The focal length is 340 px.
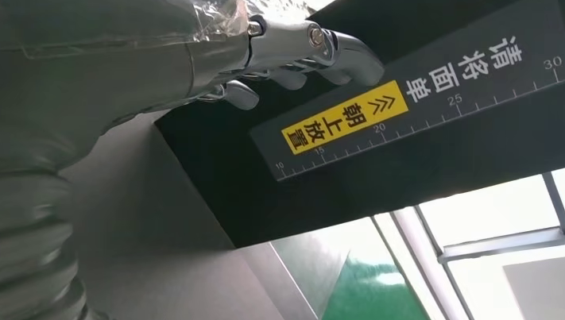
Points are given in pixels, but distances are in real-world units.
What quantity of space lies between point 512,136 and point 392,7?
3.89 inches

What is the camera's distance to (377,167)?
0.231 m

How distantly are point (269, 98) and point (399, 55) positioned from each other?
95mm

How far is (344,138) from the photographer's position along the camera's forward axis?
0.235 metres

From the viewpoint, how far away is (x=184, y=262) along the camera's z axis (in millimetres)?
295

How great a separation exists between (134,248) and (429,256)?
277.9cm

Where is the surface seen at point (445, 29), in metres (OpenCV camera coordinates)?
(0.088, -0.070, 0.181)

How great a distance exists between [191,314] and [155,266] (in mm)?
52

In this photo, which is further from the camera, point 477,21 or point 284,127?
point 284,127

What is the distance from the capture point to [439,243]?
2.608 meters

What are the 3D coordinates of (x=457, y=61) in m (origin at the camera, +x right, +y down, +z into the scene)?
(0.096, -0.054, 0.184)

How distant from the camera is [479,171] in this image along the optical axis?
200mm

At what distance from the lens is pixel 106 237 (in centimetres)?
25.2

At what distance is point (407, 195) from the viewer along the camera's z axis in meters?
0.229

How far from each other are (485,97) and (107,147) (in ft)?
0.877

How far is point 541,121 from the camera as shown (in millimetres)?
176

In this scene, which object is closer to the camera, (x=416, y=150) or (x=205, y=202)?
(x=416, y=150)

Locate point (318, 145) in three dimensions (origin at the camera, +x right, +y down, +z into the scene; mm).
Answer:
(26, -10, 247)

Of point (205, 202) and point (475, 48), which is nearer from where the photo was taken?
point (475, 48)

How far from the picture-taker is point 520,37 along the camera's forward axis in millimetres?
167

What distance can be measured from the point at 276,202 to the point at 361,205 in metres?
0.074
